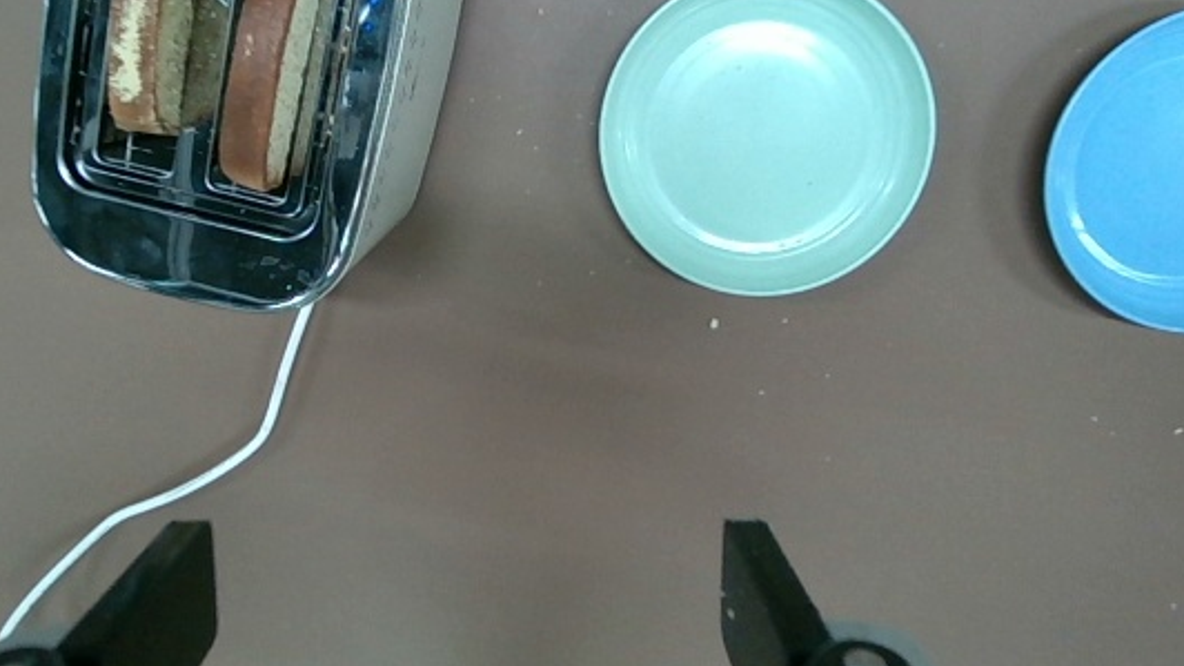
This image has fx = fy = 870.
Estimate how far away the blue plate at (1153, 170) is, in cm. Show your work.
Real size: about 17.6 cm
Opposite edges: (1136, 34), (1136, 321)
Size in pixels = 321 - 34 = 287 px
Distance = focal length * real size / size in pixels = 870 * 17.6 / 287 = 53.4 cm
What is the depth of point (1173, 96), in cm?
51.4
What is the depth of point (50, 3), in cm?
37.0
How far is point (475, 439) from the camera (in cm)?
59.4
